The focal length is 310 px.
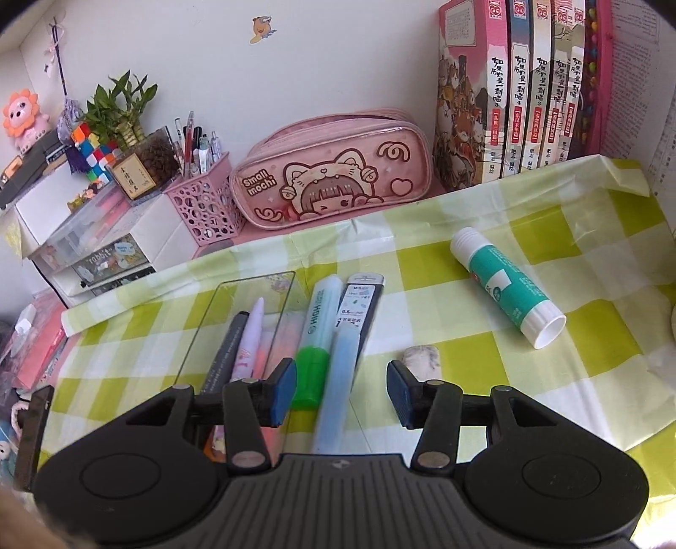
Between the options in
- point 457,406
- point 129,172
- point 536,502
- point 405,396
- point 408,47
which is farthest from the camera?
point 129,172

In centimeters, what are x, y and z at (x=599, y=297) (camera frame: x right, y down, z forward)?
(20.0, 0.3, 18.2)

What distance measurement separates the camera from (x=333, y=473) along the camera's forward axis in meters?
0.05

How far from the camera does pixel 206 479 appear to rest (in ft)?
0.16

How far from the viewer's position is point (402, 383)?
0.349 feet

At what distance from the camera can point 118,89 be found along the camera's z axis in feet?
0.88

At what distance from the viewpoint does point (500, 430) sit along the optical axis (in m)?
0.06

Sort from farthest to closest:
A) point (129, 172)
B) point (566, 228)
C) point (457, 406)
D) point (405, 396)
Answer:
point (129, 172) → point (566, 228) → point (405, 396) → point (457, 406)

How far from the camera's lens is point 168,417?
7.0 cm

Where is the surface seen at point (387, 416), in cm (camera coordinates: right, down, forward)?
(2.9, 7.5, 18.1)

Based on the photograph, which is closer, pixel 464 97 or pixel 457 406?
pixel 457 406

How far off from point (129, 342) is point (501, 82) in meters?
0.45

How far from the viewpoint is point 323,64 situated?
30.4 cm

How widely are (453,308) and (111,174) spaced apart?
1.457 ft

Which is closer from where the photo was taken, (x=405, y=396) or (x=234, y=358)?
(x=405, y=396)

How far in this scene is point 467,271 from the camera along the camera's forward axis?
246mm

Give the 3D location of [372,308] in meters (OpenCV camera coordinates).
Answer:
(0.024, 0.012, 0.241)

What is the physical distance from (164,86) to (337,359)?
0.41 meters

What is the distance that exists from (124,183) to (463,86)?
42.3 cm

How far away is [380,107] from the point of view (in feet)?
1.12

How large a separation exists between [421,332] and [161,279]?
0.928 feet

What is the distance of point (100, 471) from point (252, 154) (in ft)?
1.11
